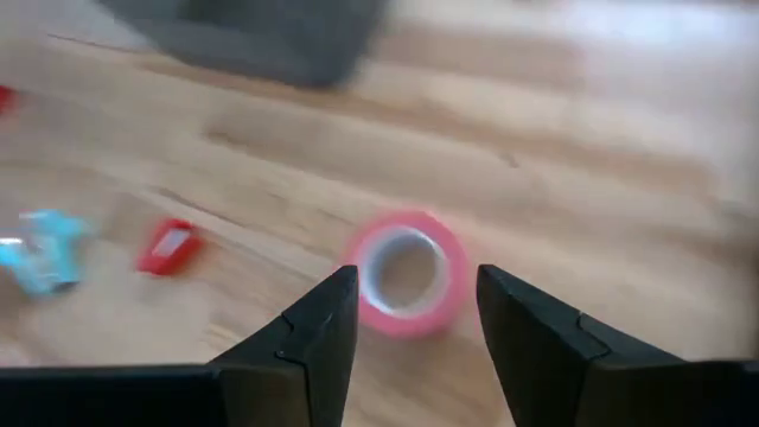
1. From fingertips to the pink tape roll seen at (x=401, y=229), what's the distance? Use centimeters. No need to be exact. Number only.
9
